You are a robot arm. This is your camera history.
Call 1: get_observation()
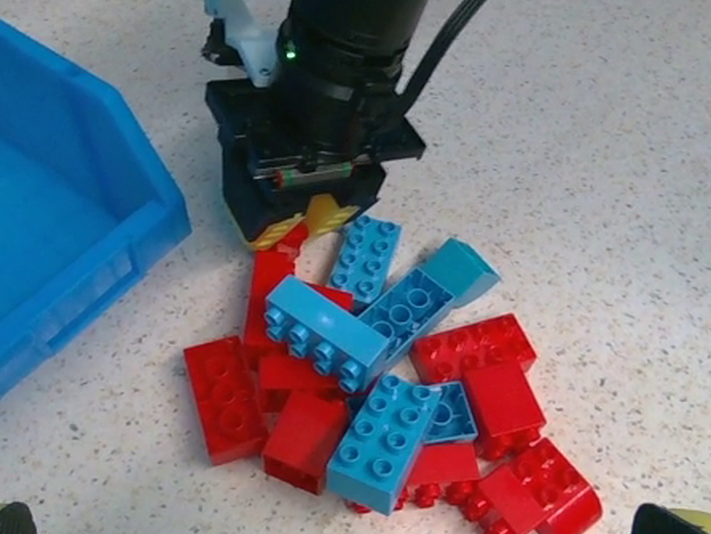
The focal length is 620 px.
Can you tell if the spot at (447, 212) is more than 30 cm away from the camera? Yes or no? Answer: yes
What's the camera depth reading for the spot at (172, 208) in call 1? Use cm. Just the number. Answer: 35.1
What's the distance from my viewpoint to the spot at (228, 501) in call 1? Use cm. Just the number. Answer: 30.9
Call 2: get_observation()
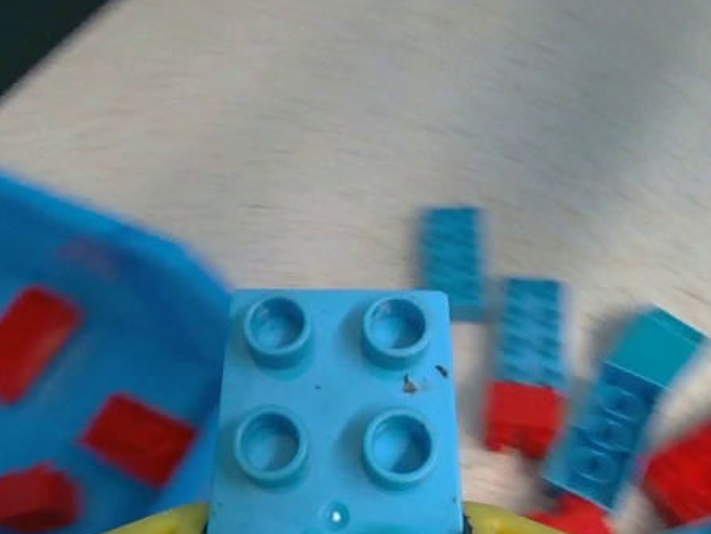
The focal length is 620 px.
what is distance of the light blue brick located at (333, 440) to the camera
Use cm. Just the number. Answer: 7.9
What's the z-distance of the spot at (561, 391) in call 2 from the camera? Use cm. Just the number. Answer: 28.3
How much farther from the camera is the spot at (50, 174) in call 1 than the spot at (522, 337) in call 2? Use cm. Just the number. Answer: 12.6
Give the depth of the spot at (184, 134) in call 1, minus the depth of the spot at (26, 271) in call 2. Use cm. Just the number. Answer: 10.0
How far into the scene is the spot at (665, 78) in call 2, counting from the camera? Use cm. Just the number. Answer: 41.2
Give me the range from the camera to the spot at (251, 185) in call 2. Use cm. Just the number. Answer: 40.6
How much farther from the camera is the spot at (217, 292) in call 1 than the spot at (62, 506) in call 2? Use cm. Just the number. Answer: 10.7
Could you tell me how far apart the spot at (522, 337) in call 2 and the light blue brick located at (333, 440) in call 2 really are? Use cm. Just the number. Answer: 23.5
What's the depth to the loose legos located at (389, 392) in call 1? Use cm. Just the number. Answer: 30.2
